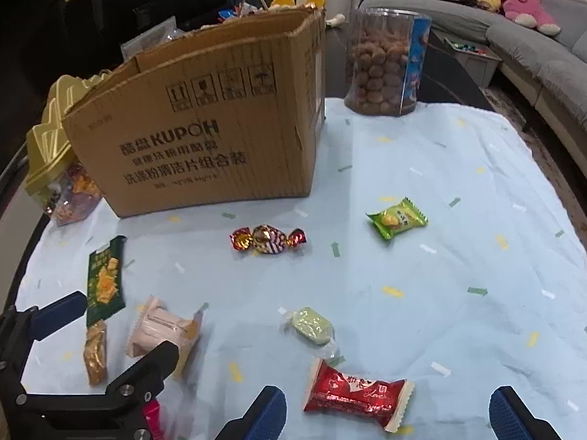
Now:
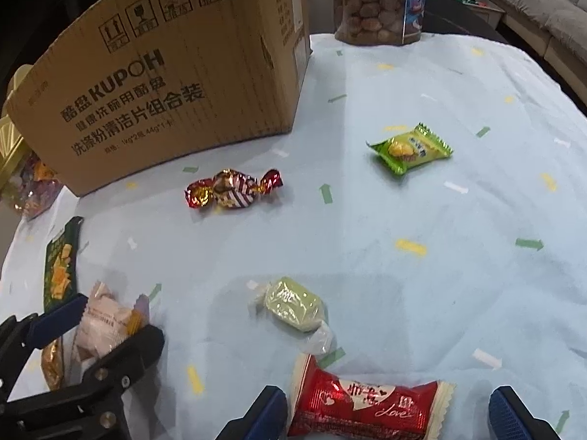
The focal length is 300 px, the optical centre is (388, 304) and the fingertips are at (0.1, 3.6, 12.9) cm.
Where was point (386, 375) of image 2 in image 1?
[371, 375]
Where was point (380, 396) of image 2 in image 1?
[367, 384]
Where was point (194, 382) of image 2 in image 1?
[236, 374]
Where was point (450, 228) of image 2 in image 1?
[421, 278]
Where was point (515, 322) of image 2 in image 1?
[462, 345]
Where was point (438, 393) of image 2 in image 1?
[404, 387]
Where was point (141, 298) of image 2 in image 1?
[198, 313]
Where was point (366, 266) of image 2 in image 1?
[362, 302]
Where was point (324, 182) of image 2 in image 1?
[334, 240]
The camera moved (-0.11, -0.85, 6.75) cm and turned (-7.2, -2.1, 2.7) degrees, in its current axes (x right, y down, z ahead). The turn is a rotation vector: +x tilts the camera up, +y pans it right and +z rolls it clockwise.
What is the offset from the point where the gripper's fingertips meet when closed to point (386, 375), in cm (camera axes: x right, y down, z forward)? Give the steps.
In image 1: (371, 375)
Lens distortion: small
Without the rotation = (371, 375) rotated by (7.2, 2.1, -2.7) degrees = (385, 337)
Parallax in y = 337 - 375 = -38 px
Pixels from centre = 337 - 304 = 33 px
Depth = (focal length * move down - pixels from centre * move ahead) / parallax = (300 * (-0.85) - 33 * 6.75) / (-38) = (-255 - 222.75) / (-38) = -477.75 / (-38) = 12.6 cm
Right of the camera = (x - centre x) * depth / focal length = (386 - 388) * 12.6 / 300 = -0.1 cm
Down from the camera = (y - centre y) * depth / focal length = (375 - 304) * 12.6 / 300 = 3.0 cm
From the fingertips = (right, down, depth) - fingertips = (-0.1, 3.0, 12.6) - (0.1, 3.6, 12.9) = (-0.2, -0.6, -0.3) cm
Between the fingers? yes
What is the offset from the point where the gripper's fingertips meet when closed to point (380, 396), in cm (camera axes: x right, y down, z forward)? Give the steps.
In image 1: (367, 384)
Lens distortion: small
Without the rotation = (367, 384) rotated by (7.2, 2.1, -2.7) degrees = (381, 345)
Parallax in y = 345 - 396 = -51 px
Pixels from centre = 345 - 304 = 41 px
Depth = (focal length * move down - pixels from centre * move ahead) / parallax = (300 * (-0.85) - 41 * 6.75) / (-51) = (-255 - 276.75) / (-51) = -531.75 / (-51) = 10.4 cm
Right of the camera = (x - centre x) * depth / focal length = (380 - 388) * 10.4 / 300 = -0.3 cm
Down from the camera = (y - centre y) * depth / focal length = (396 - 304) * 10.4 / 300 = 3.2 cm
From the fingertips = (right, down, depth) - fingertips = (-0.3, 3.2, 10.4) - (0.1, 3.6, 12.9) = (-0.4, -0.4, -2.5) cm
Between the fingers? maybe
